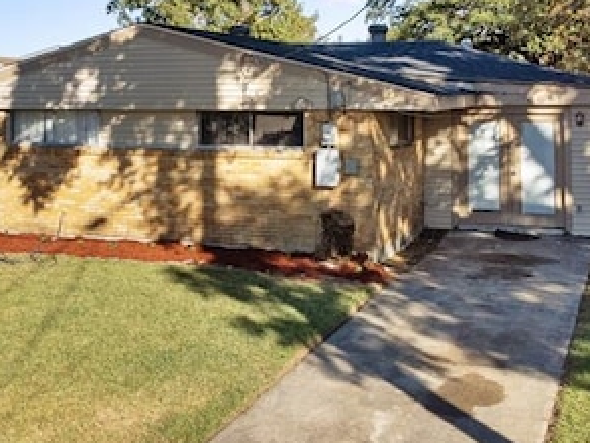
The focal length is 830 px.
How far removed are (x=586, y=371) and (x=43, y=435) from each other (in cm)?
476

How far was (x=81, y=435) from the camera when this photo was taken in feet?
19.2

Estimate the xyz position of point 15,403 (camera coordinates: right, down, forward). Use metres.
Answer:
(-2.24, 1.46, 6.44)

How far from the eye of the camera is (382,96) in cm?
1227

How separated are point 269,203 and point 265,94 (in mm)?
1691

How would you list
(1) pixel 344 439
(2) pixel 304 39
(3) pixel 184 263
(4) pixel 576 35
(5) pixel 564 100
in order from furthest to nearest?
(2) pixel 304 39 > (4) pixel 576 35 > (5) pixel 564 100 > (3) pixel 184 263 > (1) pixel 344 439

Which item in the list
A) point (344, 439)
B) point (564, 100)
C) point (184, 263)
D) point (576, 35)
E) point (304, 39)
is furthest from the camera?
point (304, 39)

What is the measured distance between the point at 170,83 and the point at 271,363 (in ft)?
22.7

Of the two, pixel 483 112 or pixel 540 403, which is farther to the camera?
pixel 483 112

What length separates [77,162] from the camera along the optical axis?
46.6 feet

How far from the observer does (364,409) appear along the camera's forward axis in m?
6.74

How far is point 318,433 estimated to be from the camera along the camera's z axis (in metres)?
6.19

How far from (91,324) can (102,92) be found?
617cm

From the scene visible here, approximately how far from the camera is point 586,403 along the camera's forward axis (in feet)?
22.6

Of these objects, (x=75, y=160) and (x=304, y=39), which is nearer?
(x=75, y=160)

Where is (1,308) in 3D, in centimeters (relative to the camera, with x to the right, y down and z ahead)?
(-342, 101, 935)

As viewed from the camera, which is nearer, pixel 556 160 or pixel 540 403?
pixel 540 403

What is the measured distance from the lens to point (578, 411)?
670 cm

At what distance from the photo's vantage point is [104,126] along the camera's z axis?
1408cm

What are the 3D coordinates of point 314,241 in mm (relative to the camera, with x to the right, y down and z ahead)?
(275, 311, 12905)

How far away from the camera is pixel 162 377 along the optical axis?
7.16m

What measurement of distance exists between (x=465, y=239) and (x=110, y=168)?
6411 millimetres

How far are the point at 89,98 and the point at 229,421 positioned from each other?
29.2 ft
